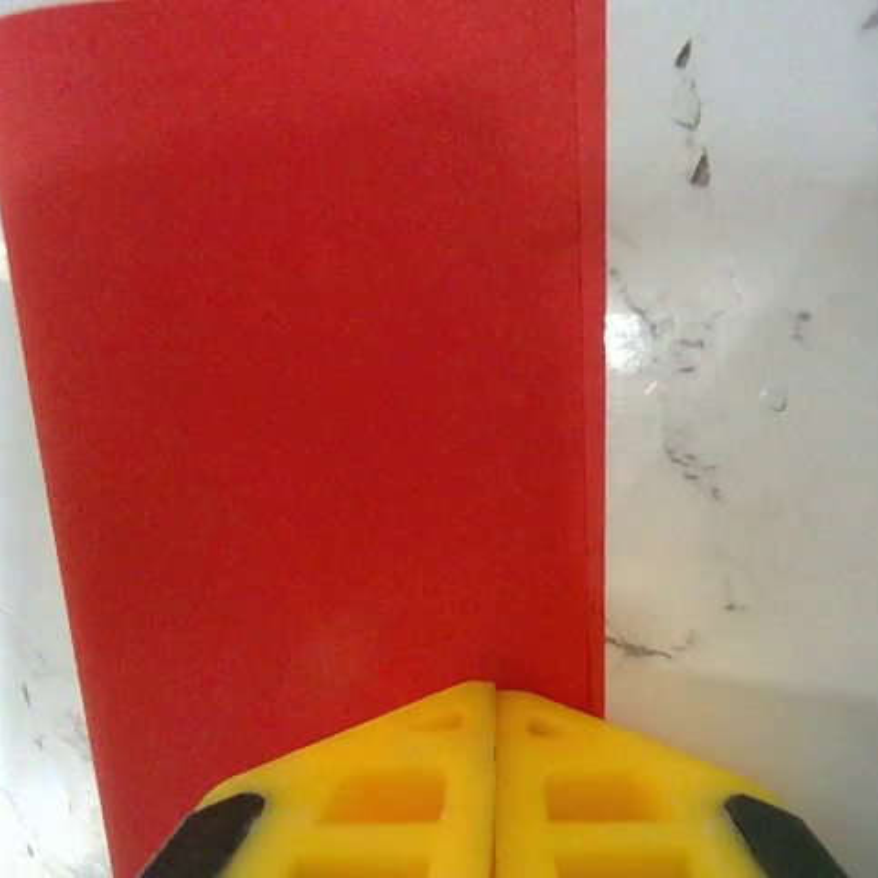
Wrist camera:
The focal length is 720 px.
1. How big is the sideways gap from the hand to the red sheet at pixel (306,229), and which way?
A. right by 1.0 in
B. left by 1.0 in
B.
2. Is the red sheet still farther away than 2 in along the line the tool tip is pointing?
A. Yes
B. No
B.
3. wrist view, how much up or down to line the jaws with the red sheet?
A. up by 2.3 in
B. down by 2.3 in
A.
